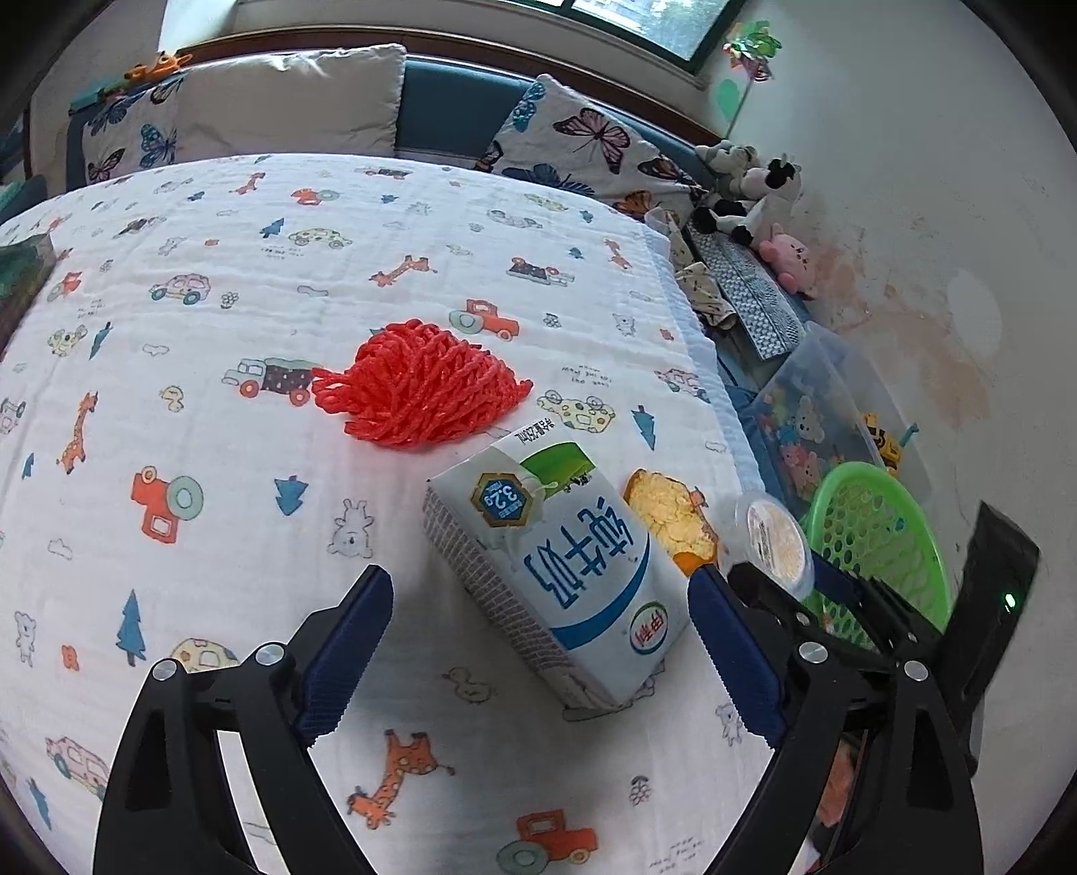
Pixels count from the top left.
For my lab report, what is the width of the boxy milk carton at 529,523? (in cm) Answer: 7.2 centimeters
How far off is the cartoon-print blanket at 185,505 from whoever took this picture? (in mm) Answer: 134 millimeters
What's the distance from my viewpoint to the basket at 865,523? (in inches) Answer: 13.4 inches
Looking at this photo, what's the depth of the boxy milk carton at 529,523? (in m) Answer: 0.147 meters
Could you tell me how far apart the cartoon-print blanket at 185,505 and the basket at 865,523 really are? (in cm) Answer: 55.3 centimeters
